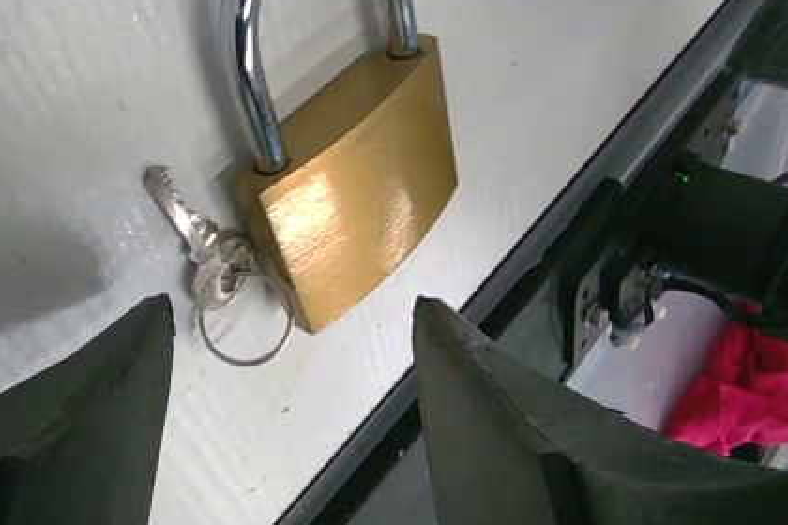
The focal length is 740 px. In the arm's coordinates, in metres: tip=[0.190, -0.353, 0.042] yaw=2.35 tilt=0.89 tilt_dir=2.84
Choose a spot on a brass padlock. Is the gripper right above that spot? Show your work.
Brass padlock: at (353, 182)
Spot straight below the gripper: (202, 263)
Offset right in the picture ≈ 0.036 m
Offset up in the picture ≈ 0.012 m
Picture right, in the arm's axes = (cos(yaw), sin(yaw)) = (cos(2.35), sin(2.35)) = (-0.703, 0.711)
Picture up, in the arm's axes = (-sin(yaw), cos(yaw)) = (-0.711, -0.703)
Move = offset right · picture right + offset up · picture up = 0.036 · (-0.703, 0.711) + 0.012 · (-0.711, -0.703) = (-0.034, 0.017) m
New position = tip + move = (0.190, -0.353) + (-0.034, 0.017) = (0.156, -0.336) m
Distance to move = √((-0.034)² + 0.017²) = 0.038 m
Lined up (within 0.02 m)? 0.038 ≥ 0.02, so no
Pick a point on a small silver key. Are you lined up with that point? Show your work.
Small silver key: at (181, 216)
Spot straight below the gripper: (202, 263)
Offset right in the picture ≈ -0.004 m
Offset up in the picture ≈ 0.013 m
Picture right, in the arm's axes = (cos(yaw), sin(yaw)) = (cos(2.35), sin(2.35)) = (-0.703, 0.711)
Picture up, in the arm's axes = (-sin(yaw), cos(yaw)) = (-0.711, -0.703)
Move = offset right · picture right + offset up · picture up = -0.004 · (-0.703, 0.711) + 0.013 · (-0.711, -0.703) = (-0.006, -0.012) m
New position = tip + move = (0.190, -0.353) + (-0.006, -0.012) = (0.184, -0.365) m
Distance to move = √((-0.006)² + (-0.012)²) = 0.013 m
Lined up (within 0.02 m)? 0.013 < 0.02, so yes
